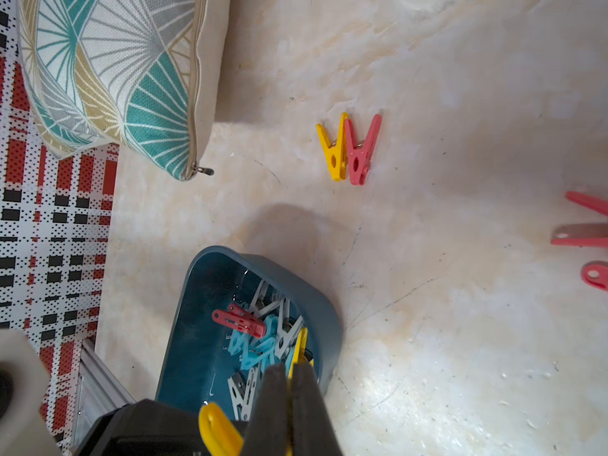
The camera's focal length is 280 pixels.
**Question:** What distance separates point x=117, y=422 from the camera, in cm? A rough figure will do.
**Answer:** 13 cm

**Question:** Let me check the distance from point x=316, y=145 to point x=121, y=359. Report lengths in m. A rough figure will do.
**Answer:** 0.48 m

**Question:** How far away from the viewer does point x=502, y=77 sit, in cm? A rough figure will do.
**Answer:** 20 cm

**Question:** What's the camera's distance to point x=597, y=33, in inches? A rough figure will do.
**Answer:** 7 in

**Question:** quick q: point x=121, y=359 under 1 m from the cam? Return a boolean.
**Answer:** true

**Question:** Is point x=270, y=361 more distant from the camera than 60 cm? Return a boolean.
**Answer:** false

